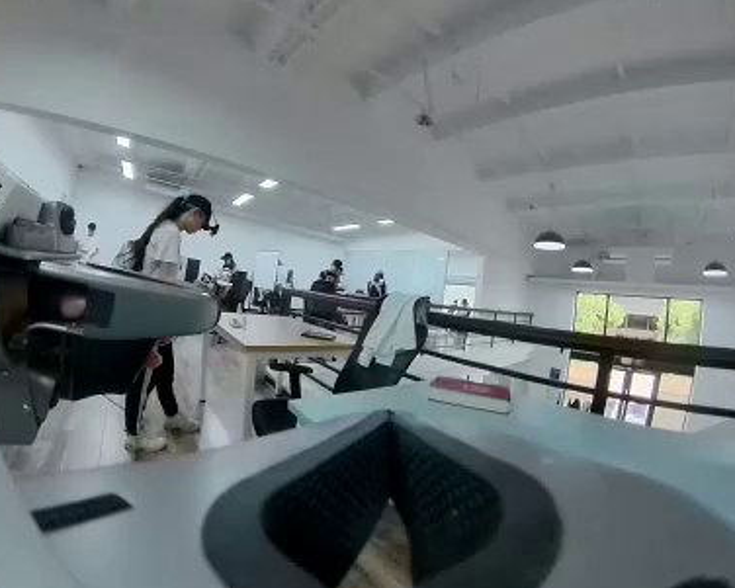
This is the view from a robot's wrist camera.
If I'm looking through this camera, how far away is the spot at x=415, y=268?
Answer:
17.8 ft.
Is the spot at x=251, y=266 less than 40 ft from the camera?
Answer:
Yes.
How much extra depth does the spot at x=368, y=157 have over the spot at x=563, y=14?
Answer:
5.9 ft.
